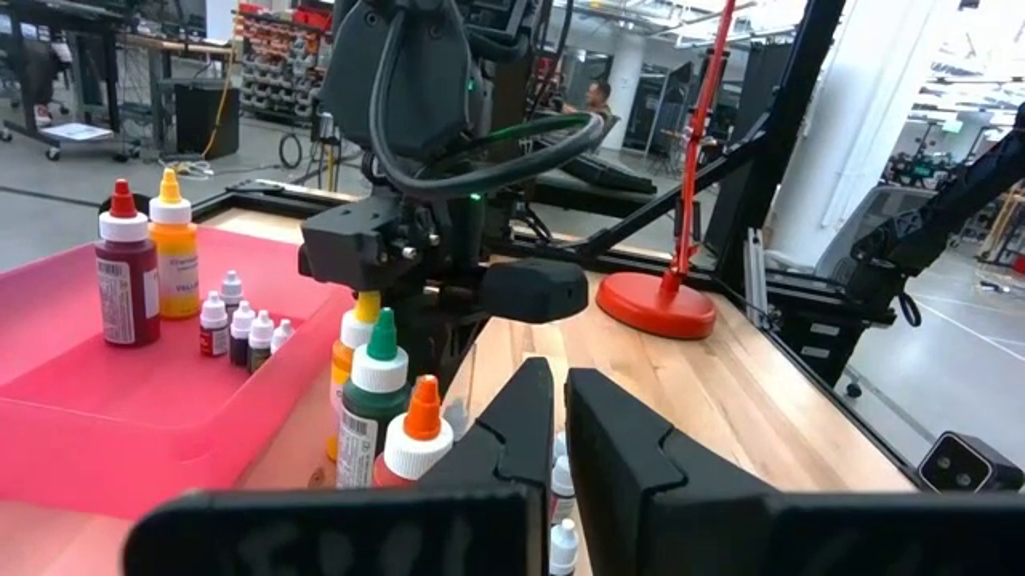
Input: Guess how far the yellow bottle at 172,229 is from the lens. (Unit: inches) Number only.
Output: 16.1
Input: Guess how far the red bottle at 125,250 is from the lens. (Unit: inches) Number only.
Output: 14.3
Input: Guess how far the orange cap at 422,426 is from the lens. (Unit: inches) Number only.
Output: 8.3
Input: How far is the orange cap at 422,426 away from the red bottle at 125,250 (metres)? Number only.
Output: 0.296
